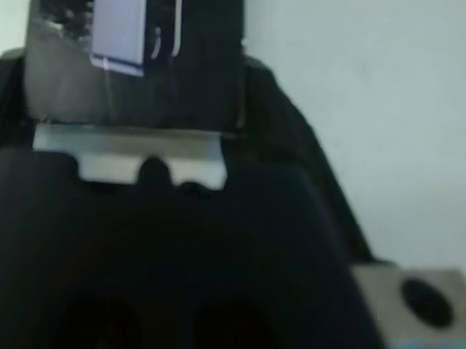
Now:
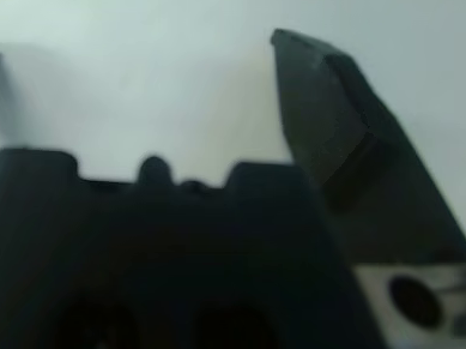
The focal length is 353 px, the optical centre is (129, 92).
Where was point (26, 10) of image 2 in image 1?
out of view
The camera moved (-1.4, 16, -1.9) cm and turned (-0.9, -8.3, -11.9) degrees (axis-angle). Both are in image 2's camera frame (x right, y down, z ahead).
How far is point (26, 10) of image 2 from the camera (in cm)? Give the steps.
Match in image 1: out of view, so can't triangulate
Depth ~ 13.1 cm
